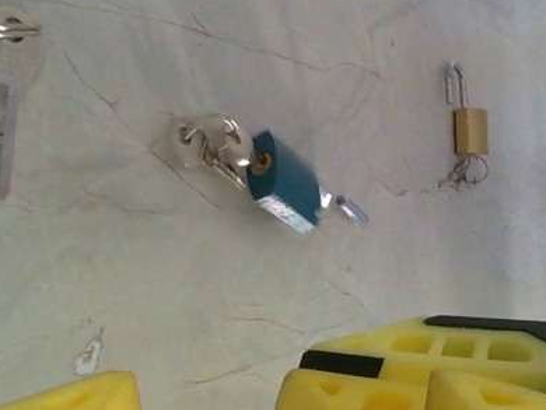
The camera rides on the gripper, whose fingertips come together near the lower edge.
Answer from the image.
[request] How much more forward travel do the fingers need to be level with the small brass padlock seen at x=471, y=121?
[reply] 207 mm
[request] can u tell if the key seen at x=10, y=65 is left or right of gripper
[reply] left
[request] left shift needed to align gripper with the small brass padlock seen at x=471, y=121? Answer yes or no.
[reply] no
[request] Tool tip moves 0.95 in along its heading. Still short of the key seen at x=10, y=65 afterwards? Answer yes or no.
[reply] yes
